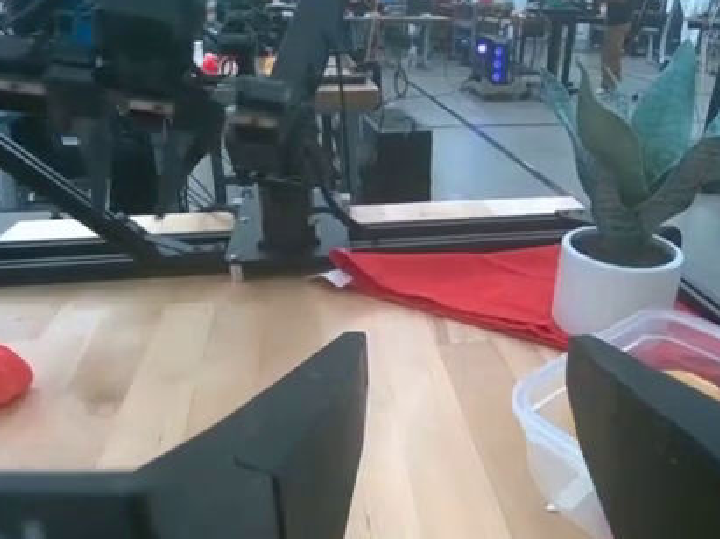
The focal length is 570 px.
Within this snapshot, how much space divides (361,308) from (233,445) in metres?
0.465

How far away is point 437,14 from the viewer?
4.873 meters

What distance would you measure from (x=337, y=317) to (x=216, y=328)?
10.5cm

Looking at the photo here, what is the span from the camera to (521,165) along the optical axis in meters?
3.643

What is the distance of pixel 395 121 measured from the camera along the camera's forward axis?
2.511m

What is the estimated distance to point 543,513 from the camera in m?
0.314

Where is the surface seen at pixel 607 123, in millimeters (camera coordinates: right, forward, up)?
(174, 387, 103)

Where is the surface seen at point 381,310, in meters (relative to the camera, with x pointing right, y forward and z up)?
(0.020, 0.527, -0.038)

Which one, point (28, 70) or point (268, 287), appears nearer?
point (28, 70)

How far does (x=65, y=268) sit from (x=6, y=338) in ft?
0.349

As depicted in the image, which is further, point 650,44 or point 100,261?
point 650,44

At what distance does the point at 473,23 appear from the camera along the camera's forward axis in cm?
497.7

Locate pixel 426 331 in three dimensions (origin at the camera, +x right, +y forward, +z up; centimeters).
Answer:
(5.9, 49.2, -5.4)

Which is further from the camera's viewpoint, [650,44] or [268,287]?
[650,44]

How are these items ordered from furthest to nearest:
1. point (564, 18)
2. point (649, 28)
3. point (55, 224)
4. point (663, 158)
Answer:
point (564, 18) > point (649, 28) > point (55, 224) > point (663, 158)

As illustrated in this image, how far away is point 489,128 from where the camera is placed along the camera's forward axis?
4.555 meters

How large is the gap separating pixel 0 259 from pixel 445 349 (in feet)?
1.523

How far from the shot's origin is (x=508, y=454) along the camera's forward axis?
14.05 inches

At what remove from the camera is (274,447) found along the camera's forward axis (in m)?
0.066

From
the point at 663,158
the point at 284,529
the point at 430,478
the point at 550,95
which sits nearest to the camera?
the point at 284,529

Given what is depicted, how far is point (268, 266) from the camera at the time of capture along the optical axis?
0.589 meters

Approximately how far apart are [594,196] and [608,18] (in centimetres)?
509.4

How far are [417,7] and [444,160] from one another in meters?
1.887
